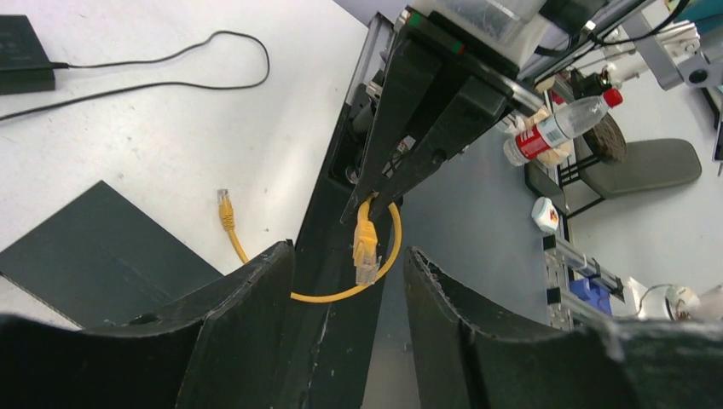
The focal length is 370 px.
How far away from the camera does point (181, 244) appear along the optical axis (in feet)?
1.140

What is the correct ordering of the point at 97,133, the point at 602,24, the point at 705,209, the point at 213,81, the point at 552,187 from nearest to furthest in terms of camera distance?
1. the point at 97,133
2. the point at 213,81
3. the point at 602,24
4. the point at 552,187
5. the point at 705,209

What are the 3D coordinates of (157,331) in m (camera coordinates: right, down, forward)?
(-0.033, 0.020, 0.060)

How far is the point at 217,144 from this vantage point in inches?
17.03

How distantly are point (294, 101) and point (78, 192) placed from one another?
0.286 m

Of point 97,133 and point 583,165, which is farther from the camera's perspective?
point 583,165

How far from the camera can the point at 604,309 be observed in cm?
79.8

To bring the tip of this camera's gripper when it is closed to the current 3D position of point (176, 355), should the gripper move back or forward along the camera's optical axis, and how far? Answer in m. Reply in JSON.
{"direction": "back", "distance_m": 0.092}

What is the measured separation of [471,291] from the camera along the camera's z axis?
95mm

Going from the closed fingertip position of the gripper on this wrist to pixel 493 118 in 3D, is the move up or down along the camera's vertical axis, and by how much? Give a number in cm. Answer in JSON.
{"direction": "up", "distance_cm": 5.8}

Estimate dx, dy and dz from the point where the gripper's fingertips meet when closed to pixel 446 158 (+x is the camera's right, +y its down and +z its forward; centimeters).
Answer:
(5.1, -4.4, 4.7)

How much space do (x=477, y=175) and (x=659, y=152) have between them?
1.989 m

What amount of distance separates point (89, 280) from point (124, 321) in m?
0.043

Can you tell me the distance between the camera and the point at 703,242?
1.828 metres

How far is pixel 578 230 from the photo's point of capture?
2.342 m

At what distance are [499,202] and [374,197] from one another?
1.843 feet

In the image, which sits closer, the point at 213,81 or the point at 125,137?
the point at 125,137

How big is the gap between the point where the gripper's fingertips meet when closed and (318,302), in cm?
29.5

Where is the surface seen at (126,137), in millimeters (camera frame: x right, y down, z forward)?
(-240, -74, 377)

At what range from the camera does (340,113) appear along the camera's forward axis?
56.8cm

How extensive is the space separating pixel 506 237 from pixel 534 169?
0.733 ft

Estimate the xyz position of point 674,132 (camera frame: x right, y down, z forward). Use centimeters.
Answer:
(180.8, -44.0, 208.8)

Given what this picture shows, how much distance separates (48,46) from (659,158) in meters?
2.584

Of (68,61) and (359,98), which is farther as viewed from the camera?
(359,98)

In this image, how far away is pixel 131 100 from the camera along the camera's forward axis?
0.394 m

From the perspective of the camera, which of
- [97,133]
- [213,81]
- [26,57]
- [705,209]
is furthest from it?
[705,209]

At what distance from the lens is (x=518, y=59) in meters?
0.162
